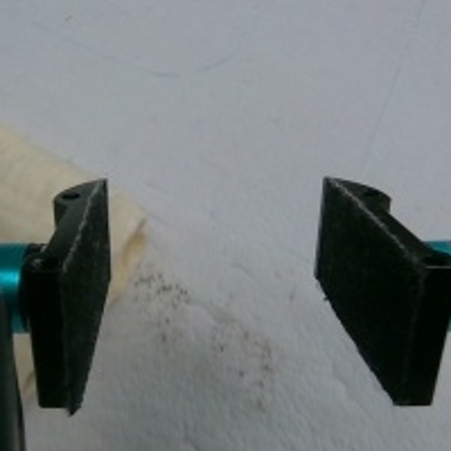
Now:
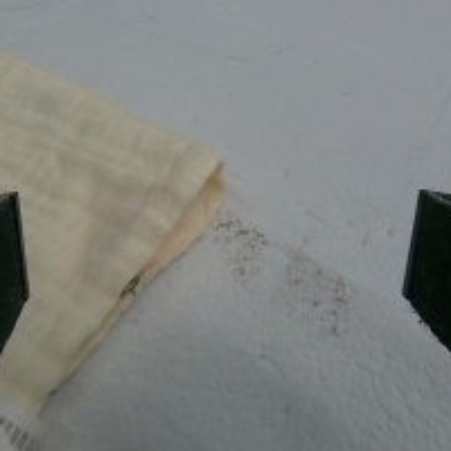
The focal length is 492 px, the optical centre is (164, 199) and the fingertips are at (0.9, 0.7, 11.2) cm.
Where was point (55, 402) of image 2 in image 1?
out of view
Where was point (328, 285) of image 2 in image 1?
[254, 350]
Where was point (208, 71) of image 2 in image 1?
[130, 89]
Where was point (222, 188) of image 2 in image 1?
[143, 240]
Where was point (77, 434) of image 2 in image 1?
out of view
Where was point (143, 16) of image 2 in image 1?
[57, 19]
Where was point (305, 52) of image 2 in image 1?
[234, 70]
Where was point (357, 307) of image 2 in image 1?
[283, 376]
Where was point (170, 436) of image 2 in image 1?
out of view
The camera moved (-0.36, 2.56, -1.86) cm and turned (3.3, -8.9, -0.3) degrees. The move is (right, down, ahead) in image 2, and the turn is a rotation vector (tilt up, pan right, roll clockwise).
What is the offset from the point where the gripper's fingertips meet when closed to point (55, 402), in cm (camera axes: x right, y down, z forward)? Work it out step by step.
Match in image 1: out of view, so can't triangulate
Depth by eye ≈ 13.3 cm
Right of the camera = (x - centre x) · depth / focal length = (55 - 164) · 13.3 / 492 = -2.9 cm
Down from the camera = (y - centre y) · depth / focal length = (402 - 199) · 13.3 / 492 = 5.5 cm
From the fingertips = (right, down, depth) - fingertips = (-2.9, 5.5, 13.3) - (0.9, 0.7, 11.2) = (-3.8, 4.8, 2.1) cm
Between the fingers? no
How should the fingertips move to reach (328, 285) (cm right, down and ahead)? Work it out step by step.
Match in image 1: (254, 350)
Lens distortion: small
With the camera's turn undone = (254, 350) rotated by (-3.3, 8.9, 0.3) degrees = (338, 390)
Parallax in y = 390 - 285 = 105 px
Pixels from centre = 390 - 199 = 191 px
Depth = (focal length · move down - pixels from centre · move ahead) / parallax = (492 · 2.56 - 191 · (-1.86)) / 105 = (1259.52 - (-355.26)) / 105 = 1614.78 / 105 = 15.4 cm
Right of the camera = (x - centre x) · depth / focal length = (328 - 164) · 15.4 / 492 = 5.1 cm
Down from the camera = (y - centre y) · depth / focal length = (285 - 199) · 15.4 / 492 = 2.7 cm
From the fingertips = (right, down, depth) - fingertips = (5.1, 2.7, 15.4) - (0.9, 0.7, 11.2) = (4.2, 2.0, 4.2) cm
Between the fingers? no
